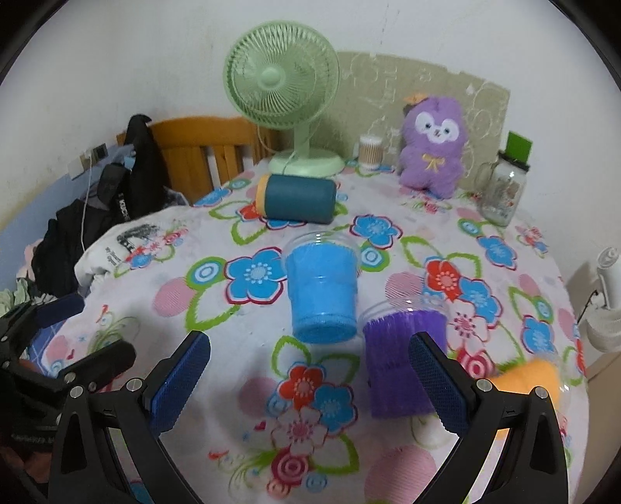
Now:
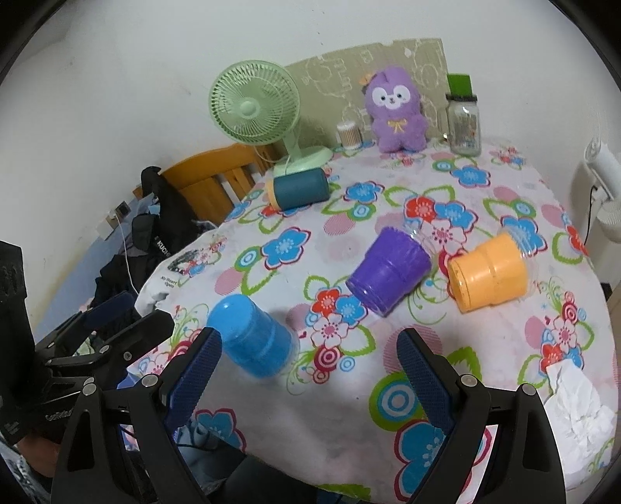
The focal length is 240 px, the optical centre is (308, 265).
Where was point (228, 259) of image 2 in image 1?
[181, 263]
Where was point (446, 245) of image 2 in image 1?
[467, 342]
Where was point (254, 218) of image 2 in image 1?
[230, 215]
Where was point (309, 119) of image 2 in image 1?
[330, 118]
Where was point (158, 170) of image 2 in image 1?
[148, 120]
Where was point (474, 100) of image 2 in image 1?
[525, 169]
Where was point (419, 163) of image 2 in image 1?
[444, 214]
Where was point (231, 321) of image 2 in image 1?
hidden
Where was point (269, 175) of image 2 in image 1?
[263, 166]
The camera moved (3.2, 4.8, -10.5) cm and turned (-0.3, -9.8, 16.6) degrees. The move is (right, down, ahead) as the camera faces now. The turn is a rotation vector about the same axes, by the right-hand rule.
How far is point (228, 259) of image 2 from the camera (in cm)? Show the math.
In image 1: (181, 263)
Lens distortion: too large to triangulate
Depth ≈ 41.6 cm
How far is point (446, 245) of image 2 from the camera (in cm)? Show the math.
In image 1: (467, 342)
Lens distortion: too large to triangulate
Depth ≈ 27.1 cm
